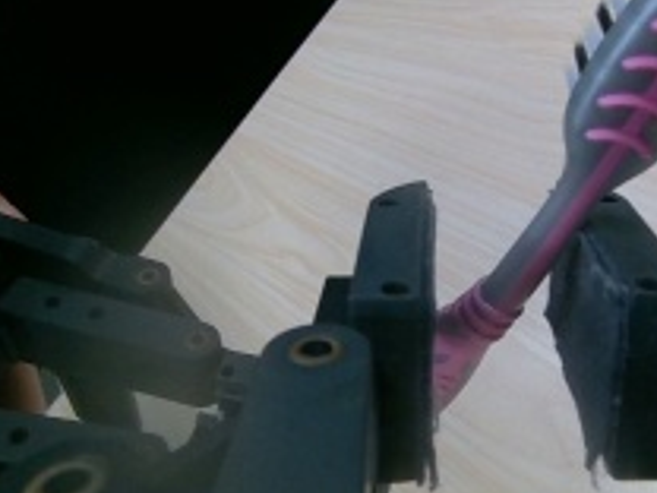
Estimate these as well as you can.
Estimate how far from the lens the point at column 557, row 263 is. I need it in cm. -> Approx. 9.4 cm.
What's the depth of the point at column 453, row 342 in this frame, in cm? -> Approx. 10.3 cm.
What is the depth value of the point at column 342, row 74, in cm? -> Approx. 47.2 cm.
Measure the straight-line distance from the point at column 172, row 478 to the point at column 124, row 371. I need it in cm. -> Approx. 10.5 cm.
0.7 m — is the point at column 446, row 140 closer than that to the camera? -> Yep.
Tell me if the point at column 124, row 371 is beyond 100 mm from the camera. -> Yep.
